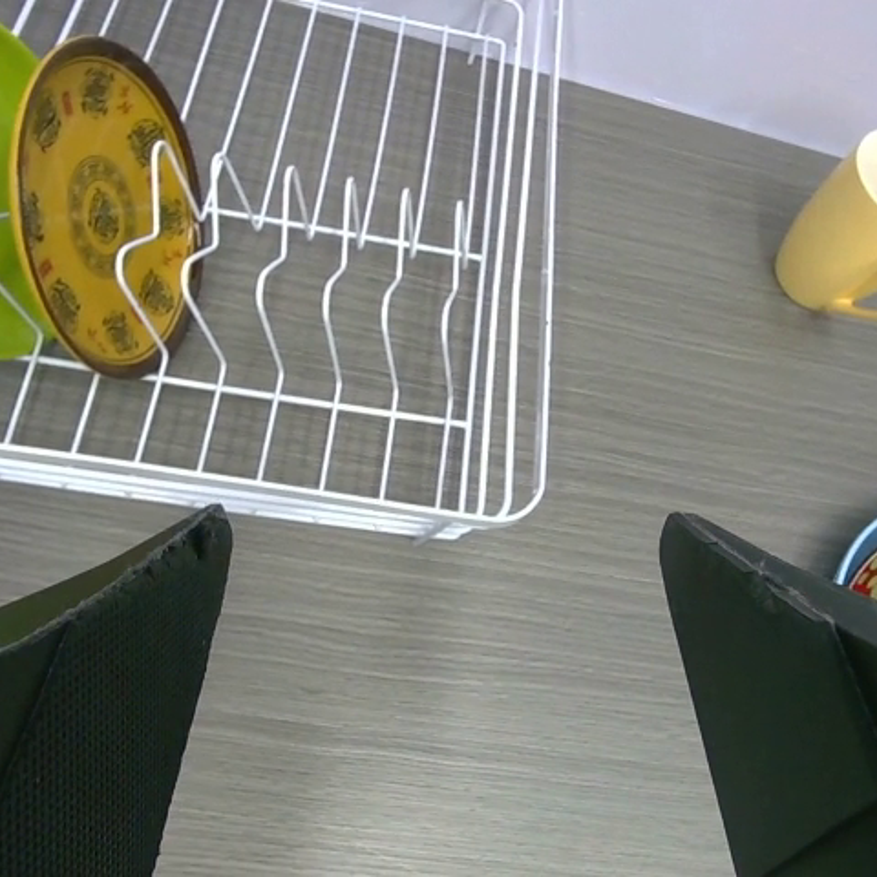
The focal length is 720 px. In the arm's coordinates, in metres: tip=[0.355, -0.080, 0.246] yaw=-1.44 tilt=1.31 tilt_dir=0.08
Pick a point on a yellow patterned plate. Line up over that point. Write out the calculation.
Yellow patterned plate: at (95, 110)
Where the gripper would land: (364, 669)
Gap right in the image ≈ -0.142 m
Gap up in the image ≈ 0.225 m
Image right, in the arm's axes = (cos(yaw), sin(yaw)) = (cos(-1.44), sin(-1.44)) = (0.130, -0.991)
Image up, in the arm's axes = (-sin(yaw), cos(yaw)) = (0.991, 0.130)
Move = gap right * image right + gap up * image up = -0.142 * (0.130, -0.991) + 0.225 * (0.991, 0.130) = (0.205, 0.170) m
New position = tip + move = (0.355, -0.080) + (0.205, 0.170) = (0.560, 0.090) m
Distance to move = sqrt(0.205^2 + 0.170^2) = 0.266 m
Already lined up (within 0.02 m)? 0.266 >= 0.02, so no
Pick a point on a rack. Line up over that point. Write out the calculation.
Rack: at (355, 382)
Where the gripper would land: (364, 669)
Gap right in the image ≈ -0.014 m
Gap up in the image ≈ 0.155 m
Image right, in the arm's axes = (cos(yaw), sin(yaw)) = (cos(-1.44), sin(-1.44)) = (0.130, -0.991)
Image up, in the arm's axes = (-sin(yaw), cos(yaw)) = (0.991, 0.130)
Move = gap right * image right + gap up * image up = -0.014 * (0.130, -0.991) + 0.155 * (0.991, 0.130) = (0.152, 0.034) m
New position = tip + move = (0.355, -0.080) + (0.152, 0.034) = (0.507, -0.046) m
Distance to move = sqrt(0.152^2 + 0.034^2) = 0.156 m
Already lined up (within 0.02 m)? 0.156 >= 0.02, so no
